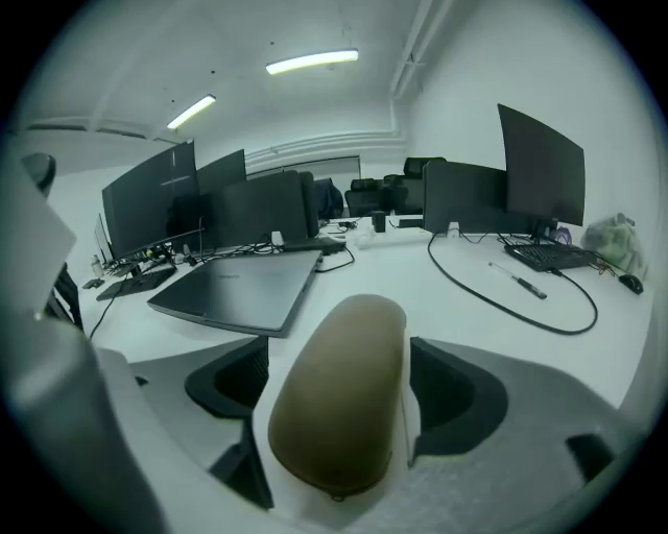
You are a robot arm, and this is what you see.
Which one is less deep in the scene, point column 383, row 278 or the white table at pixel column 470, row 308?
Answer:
Looking at point column 383, row 278 and the white table at pixel column 470, row 308, the camera sits closer to the white table at pixel column 470, row 308.
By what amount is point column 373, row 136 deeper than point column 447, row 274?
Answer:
Compared with point column 447, row 274, point column 373, row 136 is farther from the lens by 213.6 cm.
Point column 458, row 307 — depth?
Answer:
From the lens, point column 458, row 307 is about 19.0 cm away.
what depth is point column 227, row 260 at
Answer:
Seen from the camera, point column 227, row 260 lies at a depth of 40.1 cm.
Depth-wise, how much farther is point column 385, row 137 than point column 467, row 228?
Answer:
From the viewpoint, point column 385, row 137 is farther than point column 467, row 228 by approximately 198.1 cm.
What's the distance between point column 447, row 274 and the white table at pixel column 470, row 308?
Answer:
Measured in 3D, the distance from point column 447, row 274 to the white table at pixel column 470, row 308 is 9.3 cm.
